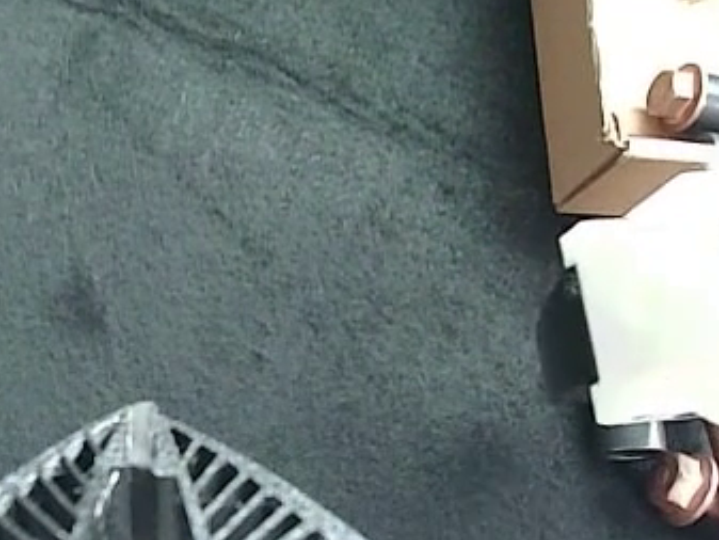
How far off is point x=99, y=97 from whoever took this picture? 9.9 inches
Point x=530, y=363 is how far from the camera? 10.5 inches
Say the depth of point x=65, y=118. 9.7 inches
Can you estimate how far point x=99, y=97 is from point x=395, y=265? 3.5 inches
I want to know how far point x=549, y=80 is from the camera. 11.5 inches
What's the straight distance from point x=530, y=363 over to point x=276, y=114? 3.8 inches
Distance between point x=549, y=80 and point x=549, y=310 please 2.7 inches
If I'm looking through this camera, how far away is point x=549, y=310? 10.7 inches
